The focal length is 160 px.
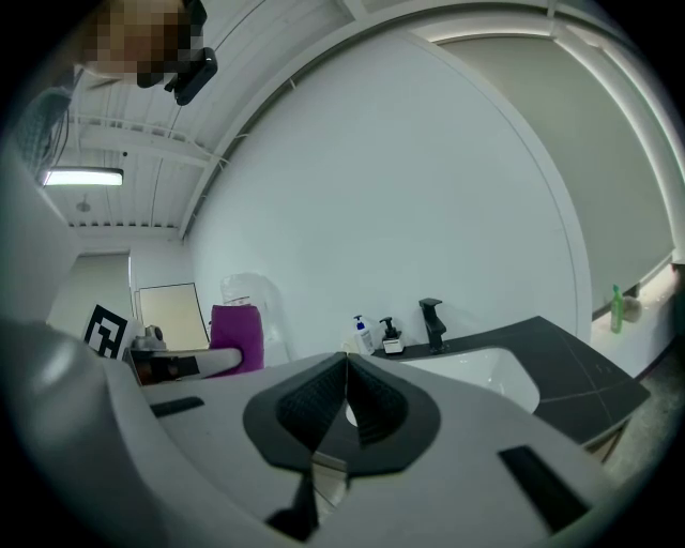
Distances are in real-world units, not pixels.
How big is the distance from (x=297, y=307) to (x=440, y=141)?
107.5 centimetres

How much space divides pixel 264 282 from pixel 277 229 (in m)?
0.366

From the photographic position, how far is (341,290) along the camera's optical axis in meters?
0.757

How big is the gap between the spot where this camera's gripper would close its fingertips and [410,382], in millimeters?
56

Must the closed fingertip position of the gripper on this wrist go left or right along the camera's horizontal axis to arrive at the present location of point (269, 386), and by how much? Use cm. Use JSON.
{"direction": "left", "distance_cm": 2.7}

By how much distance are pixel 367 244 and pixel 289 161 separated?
2.538ft

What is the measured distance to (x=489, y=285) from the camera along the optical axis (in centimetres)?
46.5

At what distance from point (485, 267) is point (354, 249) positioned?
1.719 ft

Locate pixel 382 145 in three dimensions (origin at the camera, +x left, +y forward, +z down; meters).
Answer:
(-0.171, 0.610, -0.584)

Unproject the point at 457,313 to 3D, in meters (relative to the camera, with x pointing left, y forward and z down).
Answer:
(-0.424, 0.529, 0.149)

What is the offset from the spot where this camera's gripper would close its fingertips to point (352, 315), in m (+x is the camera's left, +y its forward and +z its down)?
(-0.043, 0.631, 0.141)

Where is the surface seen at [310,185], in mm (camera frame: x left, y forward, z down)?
(185, 808, -480)

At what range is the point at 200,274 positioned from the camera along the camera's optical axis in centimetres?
185.2

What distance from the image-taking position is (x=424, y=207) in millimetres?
560

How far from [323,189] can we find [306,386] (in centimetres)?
86.1

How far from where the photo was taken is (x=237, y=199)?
1210 millimetres

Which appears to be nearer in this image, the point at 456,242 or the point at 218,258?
the point at 456,242

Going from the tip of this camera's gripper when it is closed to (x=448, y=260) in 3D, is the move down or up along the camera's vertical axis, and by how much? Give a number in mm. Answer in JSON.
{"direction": "up", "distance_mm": 101}

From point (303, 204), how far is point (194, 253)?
245.0 cm

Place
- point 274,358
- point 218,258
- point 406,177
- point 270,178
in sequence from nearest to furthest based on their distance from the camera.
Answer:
point 406,177 → point 274,358 → point 270,178 → point 218,258

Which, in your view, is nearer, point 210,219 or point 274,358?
point 274,358

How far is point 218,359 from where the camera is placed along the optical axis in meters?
0.141

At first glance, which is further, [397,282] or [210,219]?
[210,219]

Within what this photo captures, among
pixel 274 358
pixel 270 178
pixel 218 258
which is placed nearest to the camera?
pixel 274 358

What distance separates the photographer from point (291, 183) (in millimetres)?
878

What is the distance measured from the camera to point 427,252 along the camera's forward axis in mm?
571

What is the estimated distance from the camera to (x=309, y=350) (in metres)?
0.882
